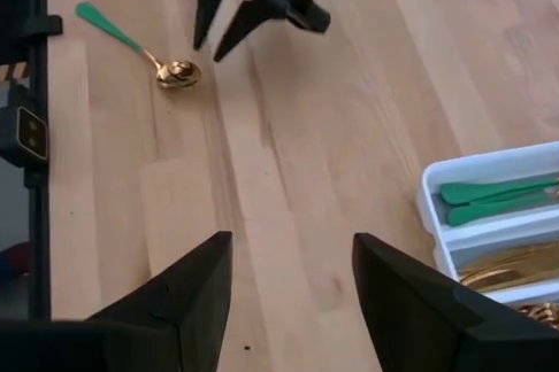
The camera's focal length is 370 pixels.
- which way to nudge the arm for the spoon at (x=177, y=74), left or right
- left
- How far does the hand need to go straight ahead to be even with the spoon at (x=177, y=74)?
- 0.335 metres
